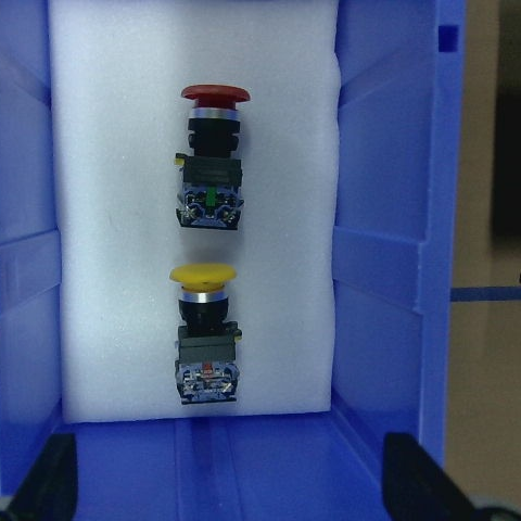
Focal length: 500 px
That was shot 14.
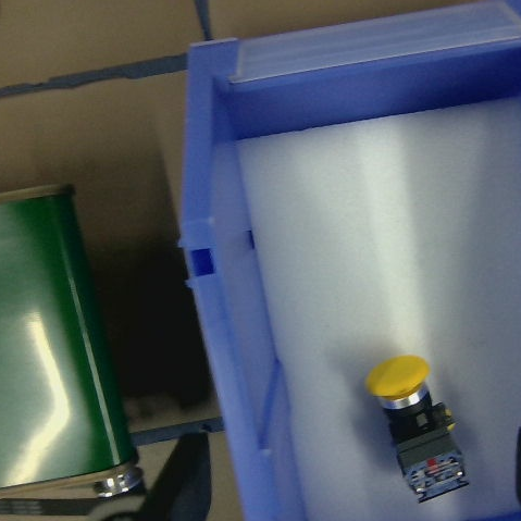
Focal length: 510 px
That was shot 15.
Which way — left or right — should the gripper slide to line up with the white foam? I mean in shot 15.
Right.

